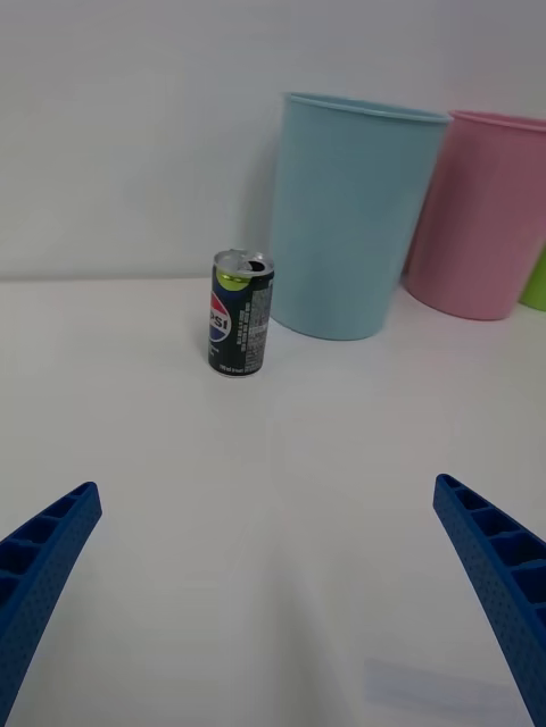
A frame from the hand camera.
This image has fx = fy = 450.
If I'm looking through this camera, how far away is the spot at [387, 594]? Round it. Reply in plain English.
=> That's 25 centimetres.
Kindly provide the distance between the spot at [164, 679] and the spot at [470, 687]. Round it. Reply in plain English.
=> That's roughly 14 centimetres.
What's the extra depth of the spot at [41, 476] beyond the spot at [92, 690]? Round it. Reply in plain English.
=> by 9 centimetres
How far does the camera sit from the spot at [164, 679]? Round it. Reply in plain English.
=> It's about 20 centimetres away.
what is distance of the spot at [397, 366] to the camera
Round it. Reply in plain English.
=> About 46 centimetres.
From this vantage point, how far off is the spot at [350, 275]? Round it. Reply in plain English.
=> 44 centimetres from the camera.
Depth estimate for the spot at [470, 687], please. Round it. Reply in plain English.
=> It's about 21 centimetres away.
